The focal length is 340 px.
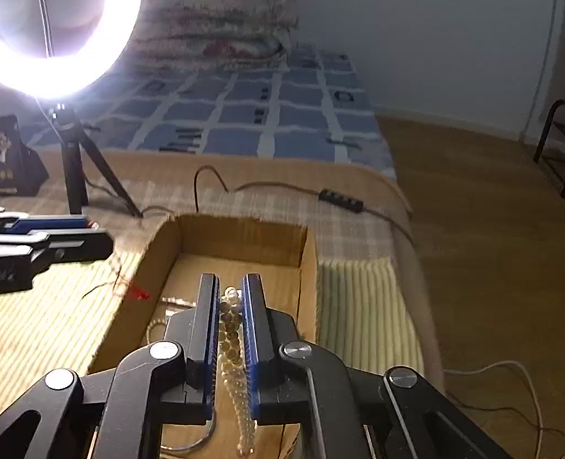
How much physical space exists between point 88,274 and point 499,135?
2.031 m

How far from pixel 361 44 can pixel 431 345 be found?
1.462m

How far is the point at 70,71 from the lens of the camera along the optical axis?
0.943 feet

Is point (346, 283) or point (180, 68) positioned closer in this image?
point (346, 283)

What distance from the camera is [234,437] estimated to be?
256 mm

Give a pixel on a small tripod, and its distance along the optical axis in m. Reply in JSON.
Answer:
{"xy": [72, 159], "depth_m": 0.361}

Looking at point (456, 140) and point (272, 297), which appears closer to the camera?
point (272, 297)

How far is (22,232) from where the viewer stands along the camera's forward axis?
16.0cm

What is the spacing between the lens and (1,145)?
430mm

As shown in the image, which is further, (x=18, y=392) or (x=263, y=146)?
(x=263, y=146)

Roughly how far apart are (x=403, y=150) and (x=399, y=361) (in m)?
1.230

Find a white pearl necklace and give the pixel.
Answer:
[237,382]

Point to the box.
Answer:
[307,266]

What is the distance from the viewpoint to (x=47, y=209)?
465 millimetres

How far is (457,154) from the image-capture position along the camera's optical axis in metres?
1.406

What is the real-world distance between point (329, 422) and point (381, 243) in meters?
0.421

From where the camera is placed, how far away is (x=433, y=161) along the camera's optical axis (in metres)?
1.341

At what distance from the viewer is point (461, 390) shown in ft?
2.047

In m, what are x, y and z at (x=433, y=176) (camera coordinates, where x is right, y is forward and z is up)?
(0.609, 1.255, 0.193)

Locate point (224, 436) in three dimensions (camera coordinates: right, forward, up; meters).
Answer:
(-0.043, 0.256, -0.182)
